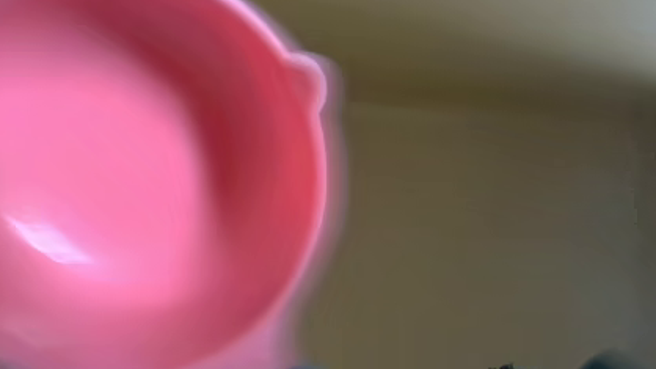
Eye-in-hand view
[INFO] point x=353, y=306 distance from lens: 83 cm
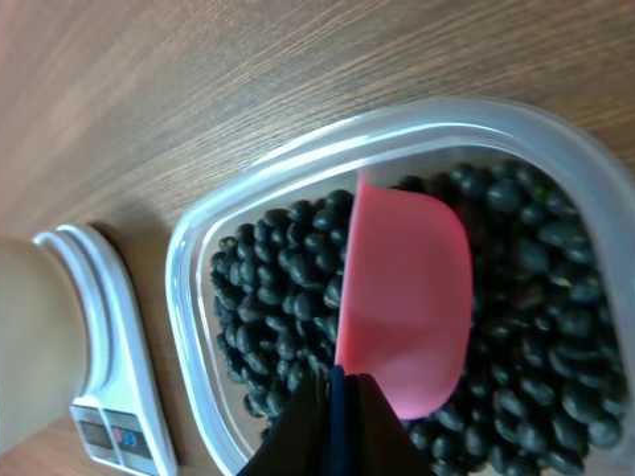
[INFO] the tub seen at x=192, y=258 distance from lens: 17 cm
